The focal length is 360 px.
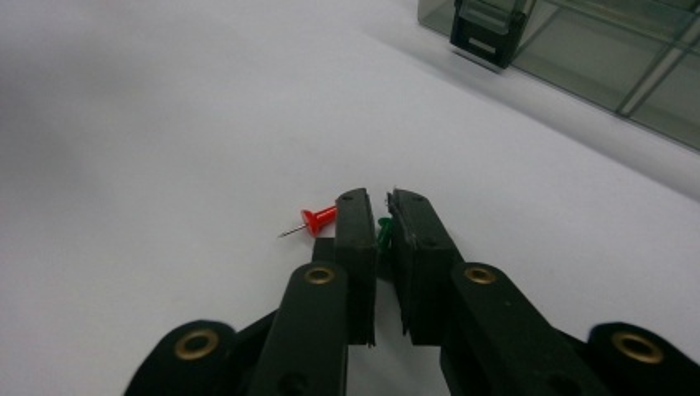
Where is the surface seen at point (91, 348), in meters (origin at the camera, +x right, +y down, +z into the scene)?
(-0.074, 0.043, 0.102)

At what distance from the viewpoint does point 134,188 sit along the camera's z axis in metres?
0.130

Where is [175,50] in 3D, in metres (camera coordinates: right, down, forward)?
(-0.083, -0.070, 0.170)

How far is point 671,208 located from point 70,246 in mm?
198

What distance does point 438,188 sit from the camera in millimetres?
124

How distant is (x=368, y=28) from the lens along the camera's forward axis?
0.172 meters

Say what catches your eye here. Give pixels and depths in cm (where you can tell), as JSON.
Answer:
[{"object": "red push pin", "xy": [317, 220], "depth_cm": 11.4}, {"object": "green push pin", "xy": [383, 231]}]

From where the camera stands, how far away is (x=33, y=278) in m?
0.114

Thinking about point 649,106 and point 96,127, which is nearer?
point 649,106

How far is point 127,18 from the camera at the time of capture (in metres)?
0.186

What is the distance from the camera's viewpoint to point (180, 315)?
0.345 ft

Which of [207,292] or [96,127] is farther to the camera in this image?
[96,127]

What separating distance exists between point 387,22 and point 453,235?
0.377 feet

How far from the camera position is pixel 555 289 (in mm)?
104

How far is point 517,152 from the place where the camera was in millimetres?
130

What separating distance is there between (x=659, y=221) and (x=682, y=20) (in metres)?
0.060

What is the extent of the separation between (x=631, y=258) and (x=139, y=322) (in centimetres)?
14.9
